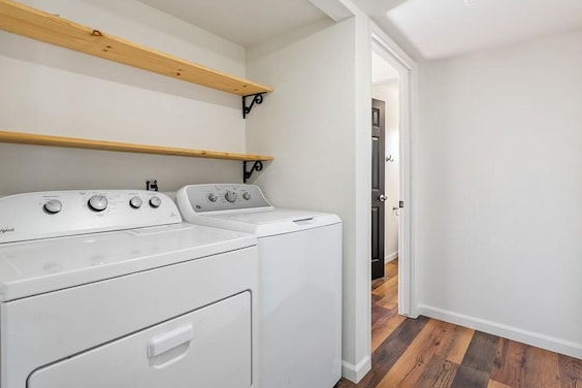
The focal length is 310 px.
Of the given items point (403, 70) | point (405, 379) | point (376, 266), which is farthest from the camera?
point (376, 266)

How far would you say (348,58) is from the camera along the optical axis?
1669 millimetres

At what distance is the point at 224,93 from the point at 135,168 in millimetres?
775

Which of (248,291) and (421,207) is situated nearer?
(248,291)

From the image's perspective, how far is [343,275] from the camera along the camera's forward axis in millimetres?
1747

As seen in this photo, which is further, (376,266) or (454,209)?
(376,266)

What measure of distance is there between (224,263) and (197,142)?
1067 millimetres

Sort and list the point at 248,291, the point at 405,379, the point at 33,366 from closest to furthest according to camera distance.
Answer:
the point at 33,366 < the point at 248,291 < the point at 405,379

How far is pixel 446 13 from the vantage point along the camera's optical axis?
1.73 m

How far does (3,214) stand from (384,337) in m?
2.21

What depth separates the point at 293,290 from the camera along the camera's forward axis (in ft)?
4.43

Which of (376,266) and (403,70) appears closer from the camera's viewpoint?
(403,70)

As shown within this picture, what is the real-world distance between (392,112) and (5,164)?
149 inches

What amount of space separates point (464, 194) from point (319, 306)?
153cm

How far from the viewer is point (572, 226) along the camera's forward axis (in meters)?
1.97

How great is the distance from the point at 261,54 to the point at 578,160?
2.08 meters

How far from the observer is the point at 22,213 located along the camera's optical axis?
108 centimetres

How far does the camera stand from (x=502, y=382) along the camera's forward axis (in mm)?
1729

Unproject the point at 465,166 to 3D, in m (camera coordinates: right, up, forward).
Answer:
(1.29, 0.20, 2.33)

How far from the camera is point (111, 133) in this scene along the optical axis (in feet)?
4.96

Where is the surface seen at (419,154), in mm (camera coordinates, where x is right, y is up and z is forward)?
(1035, 323, 2534)

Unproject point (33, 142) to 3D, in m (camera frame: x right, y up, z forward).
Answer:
(-1.04, 0.21, 1.22)

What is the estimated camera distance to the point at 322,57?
1775 mm
